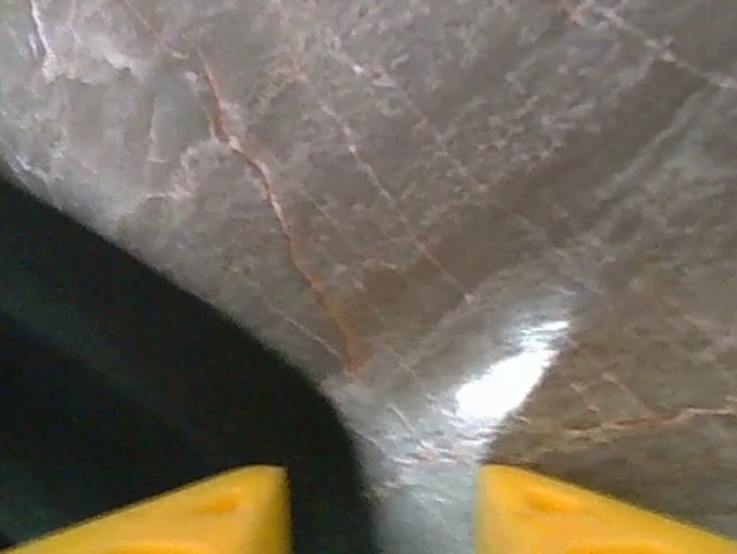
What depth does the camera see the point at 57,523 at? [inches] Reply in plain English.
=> Roughly 4.1 inches.
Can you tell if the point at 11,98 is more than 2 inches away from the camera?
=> yes
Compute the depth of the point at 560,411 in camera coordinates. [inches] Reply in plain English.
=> Approximately 3.2 inches.
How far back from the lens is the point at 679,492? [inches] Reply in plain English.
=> Roughly 3.2 inches.
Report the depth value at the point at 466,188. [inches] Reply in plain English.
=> Estimated at 2.8 inches.
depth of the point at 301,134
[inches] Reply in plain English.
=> I'd estimate 3.0 inches.
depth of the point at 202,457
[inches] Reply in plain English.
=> Depth: 3.9 inches.
